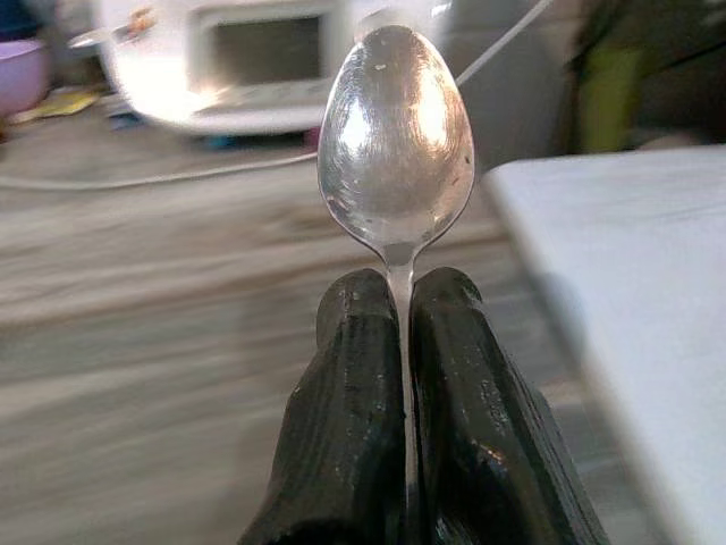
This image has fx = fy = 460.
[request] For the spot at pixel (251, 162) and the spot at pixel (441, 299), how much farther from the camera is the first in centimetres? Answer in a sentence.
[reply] The spot at pixel (251, 162) sits deeper in the scene than the spot at pixel (441, 299), by 27.0 cm.
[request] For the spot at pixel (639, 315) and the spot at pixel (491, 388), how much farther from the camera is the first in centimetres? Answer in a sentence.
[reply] The spot at pixel (639, 315) sits deeper in the scene than the spot at pixel (491, 388), by 13.8 cm.
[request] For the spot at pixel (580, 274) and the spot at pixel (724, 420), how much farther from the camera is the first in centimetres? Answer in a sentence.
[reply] The spot at pixel (580, 274) sits deeper in the scene than the spot at pixel (724, 420), by 6.9 cm.
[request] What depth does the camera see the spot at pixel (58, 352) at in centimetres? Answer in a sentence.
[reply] The depth of the spot at pixel (58, 352) is 20.3 cm.
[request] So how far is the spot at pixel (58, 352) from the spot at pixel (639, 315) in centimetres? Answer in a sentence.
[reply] The spot at pixel (639, 315) lies at a distance from the spot at pixel (58, 352) of about 25.7 cm.
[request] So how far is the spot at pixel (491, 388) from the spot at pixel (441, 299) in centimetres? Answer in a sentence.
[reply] In the real scene, the spot at pixel (491, 388) and the spot at pixel (441, 299) are separated by 2.4 cm, point to point.
